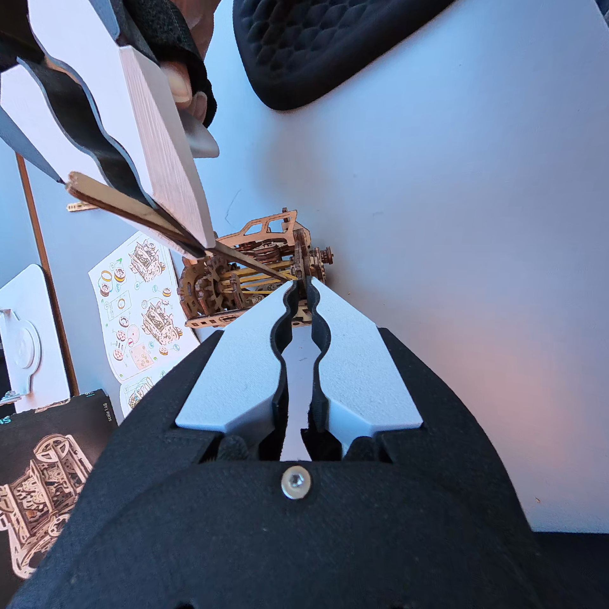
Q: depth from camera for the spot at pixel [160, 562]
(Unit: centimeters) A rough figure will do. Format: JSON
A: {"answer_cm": 4}
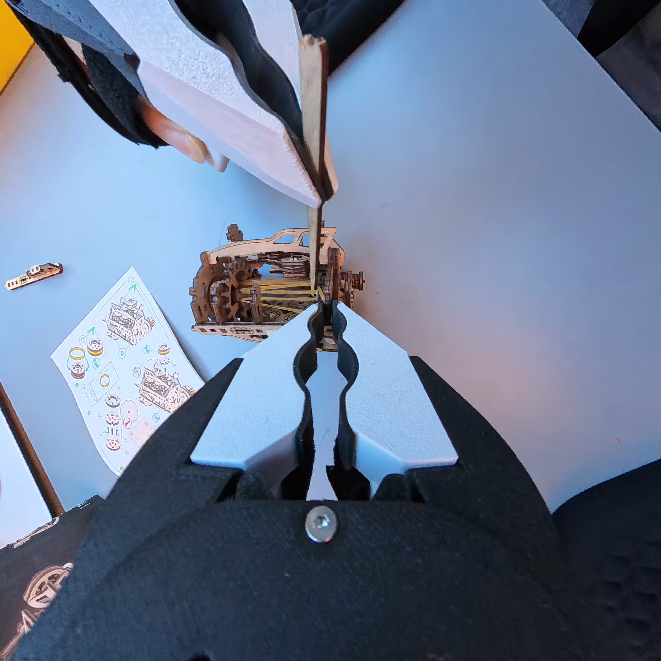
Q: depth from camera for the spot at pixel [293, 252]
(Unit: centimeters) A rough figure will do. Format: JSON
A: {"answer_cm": 16}
